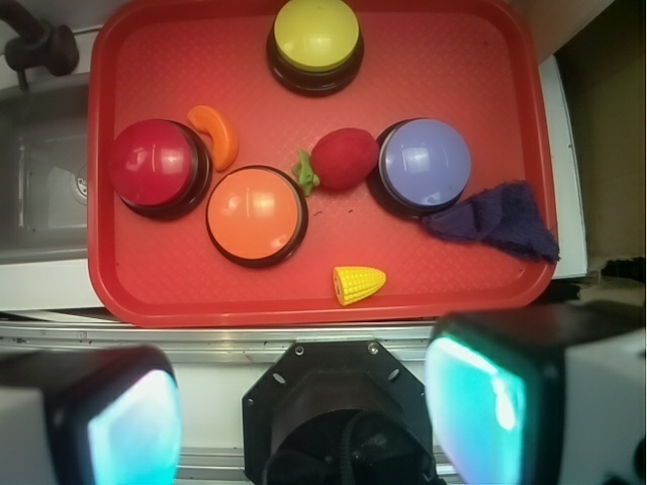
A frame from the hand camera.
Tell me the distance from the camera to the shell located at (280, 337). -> There isn't a shell in this view.
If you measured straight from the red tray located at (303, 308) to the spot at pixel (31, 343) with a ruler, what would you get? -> 0.259 metres
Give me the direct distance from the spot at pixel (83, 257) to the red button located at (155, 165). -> 0.121 metres
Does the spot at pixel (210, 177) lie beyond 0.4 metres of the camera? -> No
